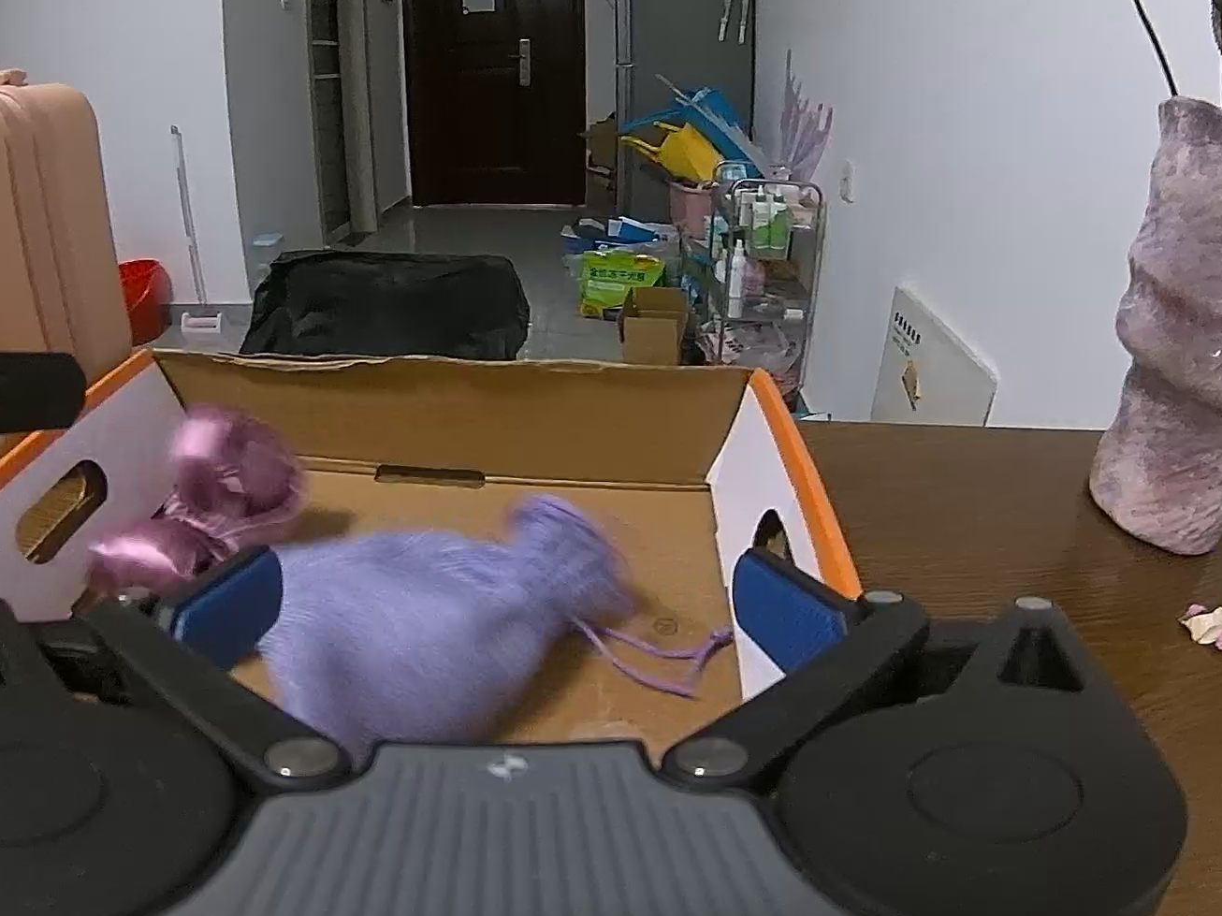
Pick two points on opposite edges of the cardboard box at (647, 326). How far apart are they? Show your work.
True span ≈ 19.5 cm
Edge pixels: (619, 326), (687, 326)
Span in the image = 687 - 619 = 68 px
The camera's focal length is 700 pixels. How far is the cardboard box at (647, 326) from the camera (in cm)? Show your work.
Depth = focal length × true span / span in the image = 700 × 19.5 / 68 = 200.7 cm
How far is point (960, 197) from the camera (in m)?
0.93
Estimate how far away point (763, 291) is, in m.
1.81
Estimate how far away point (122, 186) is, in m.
2.54
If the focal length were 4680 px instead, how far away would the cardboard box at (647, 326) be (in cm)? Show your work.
Depth = focal length × true span / span in the image = 4680 × 19.5 / 68 = 1342.1 cm
